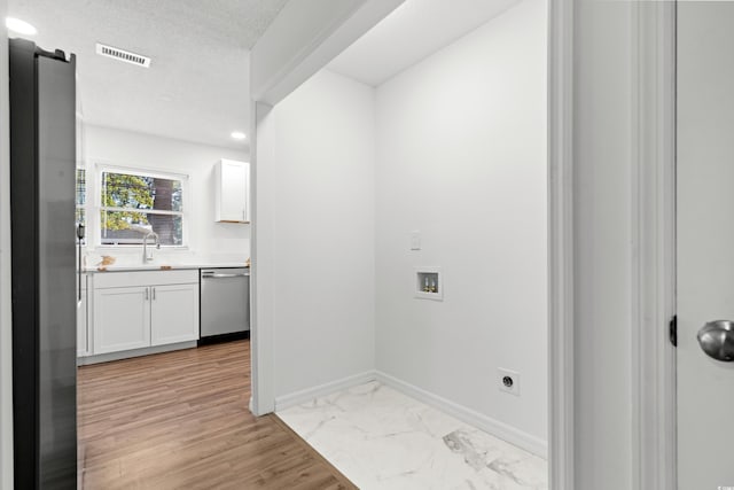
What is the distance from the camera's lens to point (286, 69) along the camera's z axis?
1.97 meters

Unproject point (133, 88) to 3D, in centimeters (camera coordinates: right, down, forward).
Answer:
(-202, -135, 300)

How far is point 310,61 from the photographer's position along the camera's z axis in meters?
1.88

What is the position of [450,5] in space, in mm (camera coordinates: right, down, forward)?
(466, -1344, 1947)

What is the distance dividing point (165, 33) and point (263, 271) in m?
1.65

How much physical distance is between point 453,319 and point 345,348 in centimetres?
92

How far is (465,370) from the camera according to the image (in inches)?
87.1

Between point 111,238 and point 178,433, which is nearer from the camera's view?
point 178,433

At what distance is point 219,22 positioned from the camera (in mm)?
2133

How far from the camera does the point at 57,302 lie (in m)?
1.02

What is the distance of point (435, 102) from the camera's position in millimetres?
2420

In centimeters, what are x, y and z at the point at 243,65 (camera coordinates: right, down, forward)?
(-95, -138, 267)

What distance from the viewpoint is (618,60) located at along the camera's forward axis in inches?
28.9

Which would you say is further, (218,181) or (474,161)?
(218,181)

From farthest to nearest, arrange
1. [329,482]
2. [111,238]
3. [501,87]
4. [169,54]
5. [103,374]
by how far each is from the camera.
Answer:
[111,238], [103,374], [169,54], [501,87], [329,482]

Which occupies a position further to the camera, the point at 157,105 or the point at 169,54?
the point at 157,105

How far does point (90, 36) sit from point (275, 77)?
1.30m

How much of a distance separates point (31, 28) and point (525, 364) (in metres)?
3.54

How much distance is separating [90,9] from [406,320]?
9.10 feet

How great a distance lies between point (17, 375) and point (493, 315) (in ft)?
6.63

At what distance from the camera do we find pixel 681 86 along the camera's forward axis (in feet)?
2.20

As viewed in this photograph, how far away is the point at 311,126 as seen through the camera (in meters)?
2.60

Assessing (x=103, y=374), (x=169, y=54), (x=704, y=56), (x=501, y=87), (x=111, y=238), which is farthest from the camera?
(x=111, y=238)
